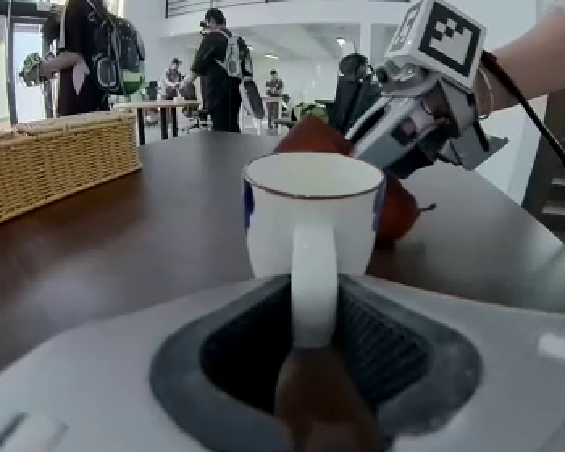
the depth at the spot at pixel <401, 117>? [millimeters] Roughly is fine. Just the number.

167

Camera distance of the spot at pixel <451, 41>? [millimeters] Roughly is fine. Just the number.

126

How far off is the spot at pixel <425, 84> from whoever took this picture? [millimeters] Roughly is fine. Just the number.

148

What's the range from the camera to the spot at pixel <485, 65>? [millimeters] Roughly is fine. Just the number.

148

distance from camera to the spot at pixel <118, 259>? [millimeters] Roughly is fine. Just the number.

203

